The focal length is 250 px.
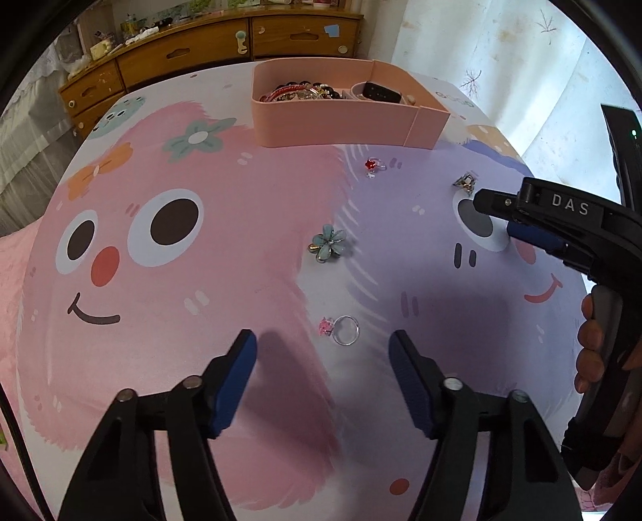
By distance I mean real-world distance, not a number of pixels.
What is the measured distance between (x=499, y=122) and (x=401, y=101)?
0.753ft

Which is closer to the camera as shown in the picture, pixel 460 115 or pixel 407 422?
pixel 407 422

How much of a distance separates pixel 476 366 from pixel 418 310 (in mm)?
60

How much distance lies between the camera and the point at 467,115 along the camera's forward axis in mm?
276

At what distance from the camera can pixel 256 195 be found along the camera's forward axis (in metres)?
0.170

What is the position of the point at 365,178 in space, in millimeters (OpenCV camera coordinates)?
(37, -74, 185)

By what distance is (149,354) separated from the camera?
119 mm

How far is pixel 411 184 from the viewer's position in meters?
0.188

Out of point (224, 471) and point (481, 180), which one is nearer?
point (224, 471)

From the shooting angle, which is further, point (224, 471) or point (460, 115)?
point (460, 115)

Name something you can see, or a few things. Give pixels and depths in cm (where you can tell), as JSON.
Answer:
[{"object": "pink jewelry box", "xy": [340, 120], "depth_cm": 17.6}, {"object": "small flower clip", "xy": [465, 182], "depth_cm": 18.7}, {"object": "cartoon mat", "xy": [160, 340], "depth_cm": 12.3}, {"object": "blue flower brooch", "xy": [328, 242], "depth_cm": 14.5}, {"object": "white curtain", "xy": [502, 60]}, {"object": "pink charm", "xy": [340, 330], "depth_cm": 13.6}]

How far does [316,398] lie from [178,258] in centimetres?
12.2

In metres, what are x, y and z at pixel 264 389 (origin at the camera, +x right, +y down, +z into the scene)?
(-0.030, 0.063, 0.120)

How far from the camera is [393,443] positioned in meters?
0.112

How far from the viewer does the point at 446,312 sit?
145mm

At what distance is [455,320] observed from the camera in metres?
0.144

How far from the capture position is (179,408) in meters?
0.058

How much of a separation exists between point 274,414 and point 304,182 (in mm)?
157
